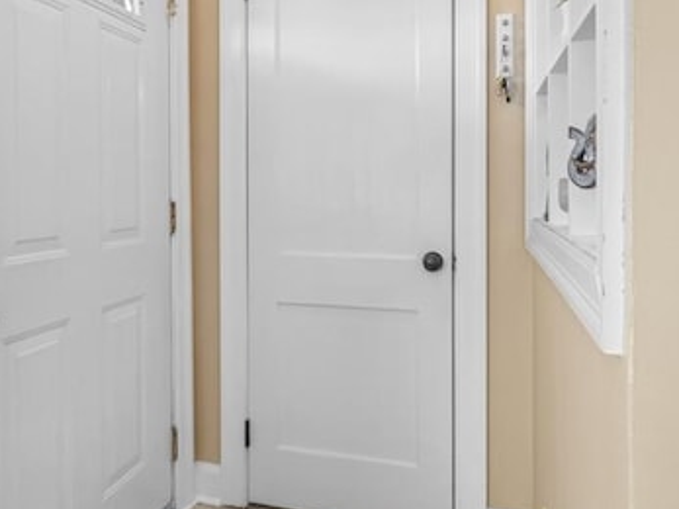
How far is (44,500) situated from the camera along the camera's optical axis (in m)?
1.53

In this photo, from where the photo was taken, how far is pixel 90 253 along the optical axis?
1666 mm

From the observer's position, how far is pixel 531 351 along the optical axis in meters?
1.98

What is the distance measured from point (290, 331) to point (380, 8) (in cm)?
122

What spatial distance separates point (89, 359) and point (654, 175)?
1.55 metres

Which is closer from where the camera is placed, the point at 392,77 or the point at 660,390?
the point at 660,390

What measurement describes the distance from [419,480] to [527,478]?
353 millimetres

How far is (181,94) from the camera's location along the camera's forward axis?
206cm

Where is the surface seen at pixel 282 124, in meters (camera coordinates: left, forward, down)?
(0.22, 2.11, -0.49)

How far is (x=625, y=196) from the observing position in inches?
26.5

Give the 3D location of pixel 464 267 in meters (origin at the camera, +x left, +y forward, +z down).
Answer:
(-0.42, 2.00, 0.04)

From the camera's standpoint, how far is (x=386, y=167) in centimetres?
204

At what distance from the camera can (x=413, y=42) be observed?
197cm

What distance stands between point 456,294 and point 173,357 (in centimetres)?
104

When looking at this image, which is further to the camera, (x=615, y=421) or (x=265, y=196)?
(x=265, y=196)

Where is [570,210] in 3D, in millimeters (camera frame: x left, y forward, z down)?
(-462, 1195, -94)

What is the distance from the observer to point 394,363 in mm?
2113

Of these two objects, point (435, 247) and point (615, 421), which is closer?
point (615, 421)

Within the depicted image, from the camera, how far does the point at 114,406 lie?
1.82m

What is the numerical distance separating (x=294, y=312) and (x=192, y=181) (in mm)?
637

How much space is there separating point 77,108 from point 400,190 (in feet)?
3.54
